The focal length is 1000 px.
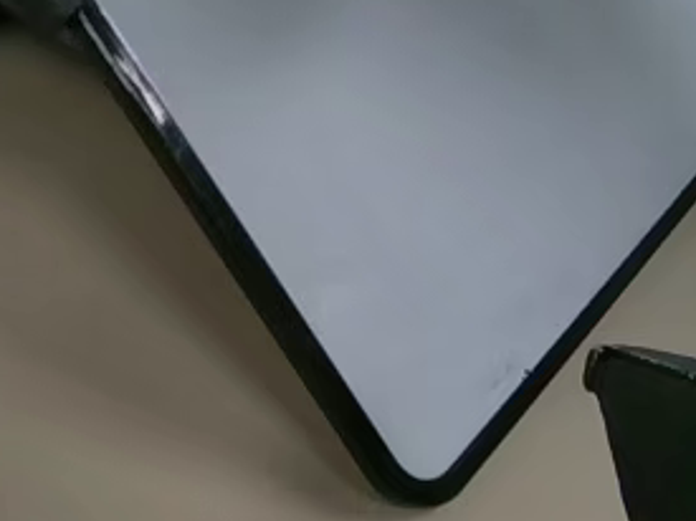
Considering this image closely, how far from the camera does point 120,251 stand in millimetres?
199

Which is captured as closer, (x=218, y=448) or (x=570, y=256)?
(x=218, y=448)

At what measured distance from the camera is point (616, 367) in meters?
0.107

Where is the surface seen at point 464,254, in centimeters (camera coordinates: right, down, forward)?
(2.1, -0.1, 19.0)

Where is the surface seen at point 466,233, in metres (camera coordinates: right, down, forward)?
(0.021, -0.005, 0.192)

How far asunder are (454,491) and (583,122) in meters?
0.093

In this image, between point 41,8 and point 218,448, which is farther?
point 218,448

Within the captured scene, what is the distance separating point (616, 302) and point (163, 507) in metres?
0.114

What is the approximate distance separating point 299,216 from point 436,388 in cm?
3.8

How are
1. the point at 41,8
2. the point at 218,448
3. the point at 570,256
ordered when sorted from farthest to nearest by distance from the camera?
1. the point at 570,256
2. the point at 218,448
3. the point at 41,8

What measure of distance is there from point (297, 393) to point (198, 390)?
0.061 feet

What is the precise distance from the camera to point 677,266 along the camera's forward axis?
240mm

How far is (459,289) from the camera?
0.612ft

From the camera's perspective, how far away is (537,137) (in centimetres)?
21.3

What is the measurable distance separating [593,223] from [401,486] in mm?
79

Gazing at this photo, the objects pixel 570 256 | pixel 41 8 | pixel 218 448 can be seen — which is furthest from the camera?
pixel 570 256

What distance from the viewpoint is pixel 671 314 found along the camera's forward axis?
0.229m

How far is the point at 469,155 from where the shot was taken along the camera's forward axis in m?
0.199

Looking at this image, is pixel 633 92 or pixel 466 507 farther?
pixel 633 92

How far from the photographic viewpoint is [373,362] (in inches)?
6.66

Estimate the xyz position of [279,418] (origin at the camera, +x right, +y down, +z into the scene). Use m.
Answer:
(-0.013, 0.029, 0.182)

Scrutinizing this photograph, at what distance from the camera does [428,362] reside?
17.7 cm

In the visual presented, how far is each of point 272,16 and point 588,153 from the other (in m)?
0.081
